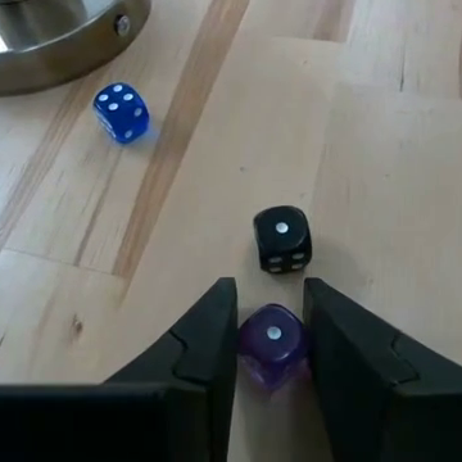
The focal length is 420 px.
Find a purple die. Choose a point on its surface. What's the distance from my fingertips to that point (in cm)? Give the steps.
Where the fingertips would meet: at (271, 307), depth ~ 11.0 cm
Purple die: at (271, 345), depth ~ 9.3 cm
Forward = object depth - fingertip depth = 9.3 - 11.0 = -1.7 cm
Right of the fingertips ~ -0.1 cm
Down from the fingertips ~ 0.6 cm
Distance = sqrt(forward**2 + right**2 + down**2) = sqrt((-1.7)**2 + (-0.1)**2 + 0.6**2) = 1.8 cm
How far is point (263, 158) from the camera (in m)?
0.14
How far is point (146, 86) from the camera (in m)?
0.16
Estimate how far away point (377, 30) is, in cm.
16.1
